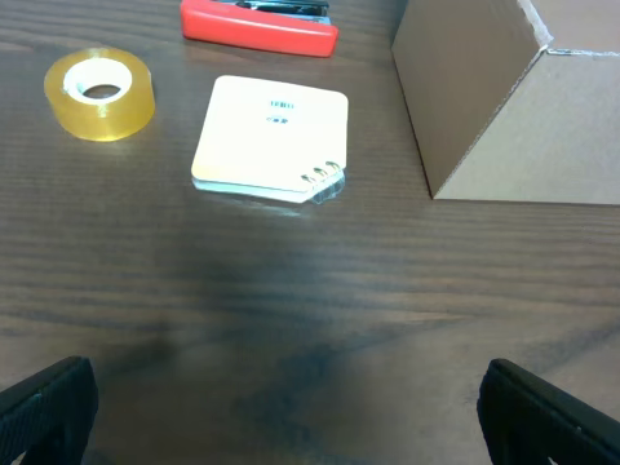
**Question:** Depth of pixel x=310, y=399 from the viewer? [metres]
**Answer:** 0.178 metres

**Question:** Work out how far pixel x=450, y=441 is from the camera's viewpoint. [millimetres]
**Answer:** 180 millimetres

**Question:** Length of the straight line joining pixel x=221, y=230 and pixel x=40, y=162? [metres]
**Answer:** 0.104 metres

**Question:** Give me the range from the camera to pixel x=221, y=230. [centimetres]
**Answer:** 21.1 centimetres

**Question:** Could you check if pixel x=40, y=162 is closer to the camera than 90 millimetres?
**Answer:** Nope

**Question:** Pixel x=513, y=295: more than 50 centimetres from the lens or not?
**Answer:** Nope

